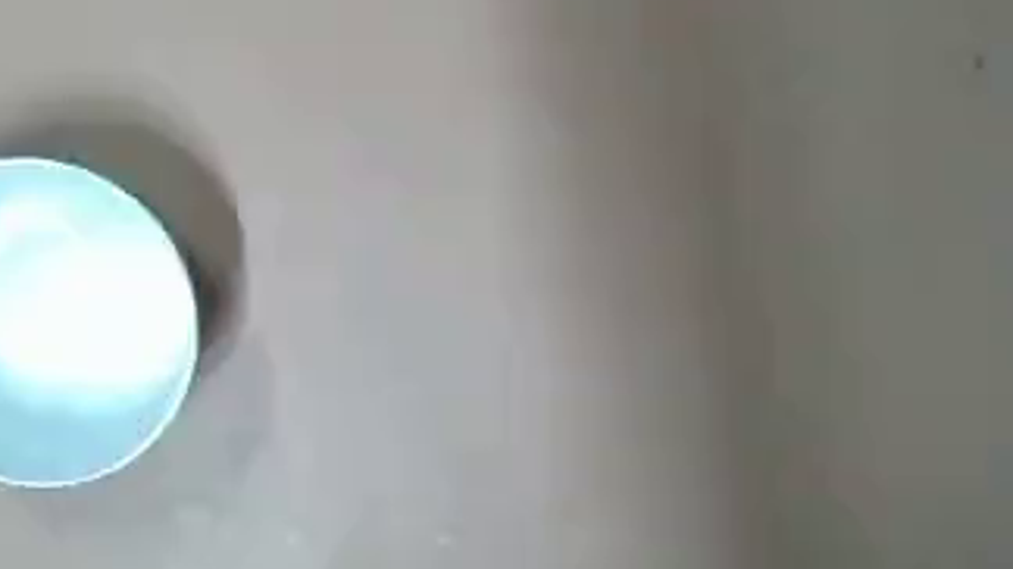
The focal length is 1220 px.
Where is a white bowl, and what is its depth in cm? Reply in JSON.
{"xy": [29, 320], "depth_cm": 46.9}
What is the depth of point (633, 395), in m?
0.47
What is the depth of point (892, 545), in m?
0.47
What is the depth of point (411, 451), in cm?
47.5
